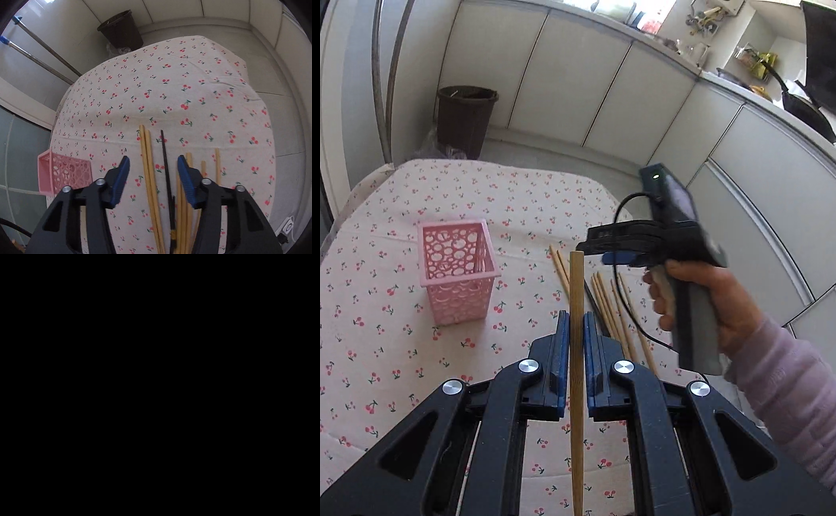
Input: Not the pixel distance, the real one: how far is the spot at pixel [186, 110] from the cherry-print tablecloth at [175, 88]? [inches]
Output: ~1.9 inches
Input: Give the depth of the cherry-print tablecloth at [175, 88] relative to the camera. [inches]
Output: ~8.0 inches
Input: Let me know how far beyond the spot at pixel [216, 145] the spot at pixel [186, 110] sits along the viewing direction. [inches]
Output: ~1.0 inches
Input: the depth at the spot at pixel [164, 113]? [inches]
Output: ~7.7 inches
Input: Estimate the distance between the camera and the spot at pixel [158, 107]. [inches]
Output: ~8.0 inches
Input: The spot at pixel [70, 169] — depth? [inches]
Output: ~6.6 inches
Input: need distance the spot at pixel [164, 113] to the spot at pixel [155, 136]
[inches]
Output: ~1.6 inches
